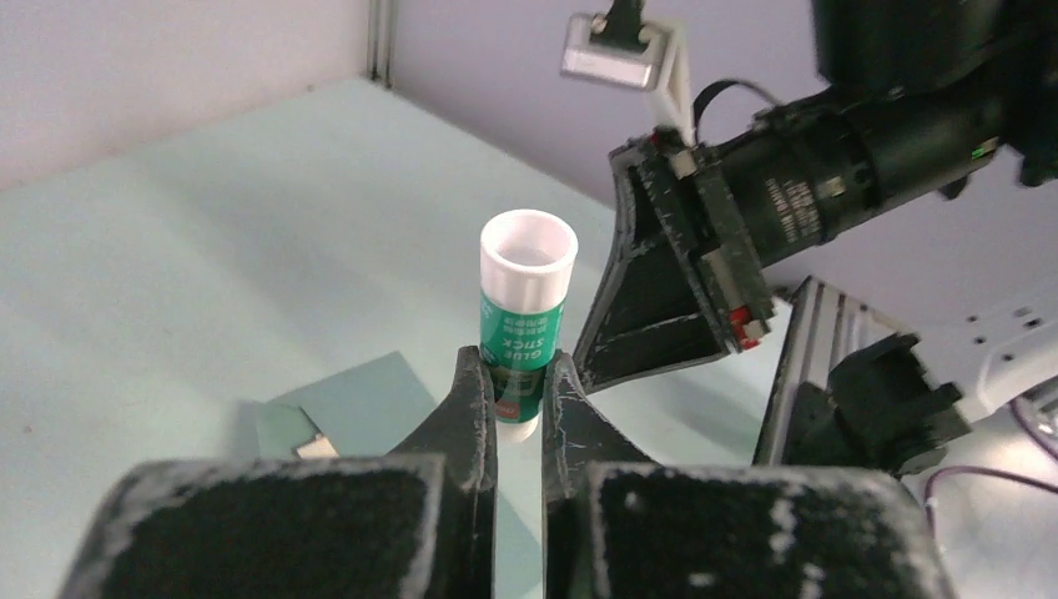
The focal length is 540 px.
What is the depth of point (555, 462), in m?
0.08
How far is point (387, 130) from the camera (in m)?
0.73
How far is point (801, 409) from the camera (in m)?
0.53
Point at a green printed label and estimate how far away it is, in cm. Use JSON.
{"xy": [519, 336], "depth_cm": 12.0}
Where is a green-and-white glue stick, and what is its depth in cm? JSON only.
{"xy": [527, 237], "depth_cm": 11.5}
